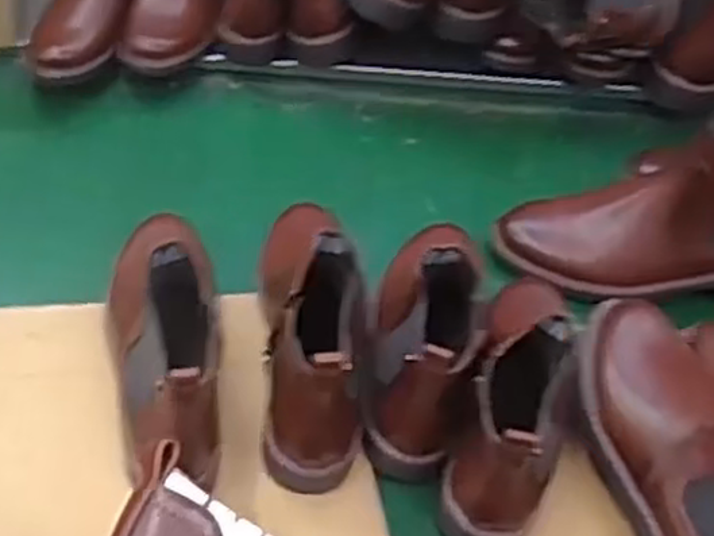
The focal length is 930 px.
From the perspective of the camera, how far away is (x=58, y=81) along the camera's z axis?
1.004 metres

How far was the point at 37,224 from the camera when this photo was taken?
88.8 centimetres

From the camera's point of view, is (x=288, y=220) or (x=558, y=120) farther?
(x=558, y=120)

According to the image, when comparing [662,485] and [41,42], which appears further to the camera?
[41,42]

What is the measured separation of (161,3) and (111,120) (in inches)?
5.84

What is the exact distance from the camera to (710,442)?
0.709 meters

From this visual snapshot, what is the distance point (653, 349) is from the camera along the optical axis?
2.625ft

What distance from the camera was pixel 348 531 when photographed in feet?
2.405

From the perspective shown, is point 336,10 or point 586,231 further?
point 336,10

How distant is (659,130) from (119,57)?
60.5cm

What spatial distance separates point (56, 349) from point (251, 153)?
317mm

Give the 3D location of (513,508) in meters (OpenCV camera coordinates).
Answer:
(0.105, 0.166, 0.686)

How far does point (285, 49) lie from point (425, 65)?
15.8cm

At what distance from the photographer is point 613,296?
85.2 cm

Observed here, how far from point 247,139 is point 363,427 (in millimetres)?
365

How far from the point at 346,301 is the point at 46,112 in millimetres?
493

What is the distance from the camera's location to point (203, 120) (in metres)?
1.002

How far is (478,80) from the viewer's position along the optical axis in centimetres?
109.2

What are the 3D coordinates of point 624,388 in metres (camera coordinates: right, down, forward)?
(0.200, 0.091, 0.773)

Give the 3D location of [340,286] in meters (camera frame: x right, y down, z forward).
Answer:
(-0.013, 0.014, 0.691)

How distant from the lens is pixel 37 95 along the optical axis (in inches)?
39.86

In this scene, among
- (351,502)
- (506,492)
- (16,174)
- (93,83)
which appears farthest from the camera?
(93,83)

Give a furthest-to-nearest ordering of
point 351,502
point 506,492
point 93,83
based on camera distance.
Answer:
1. point 93,83
2. point 351,502
3. point 506,492
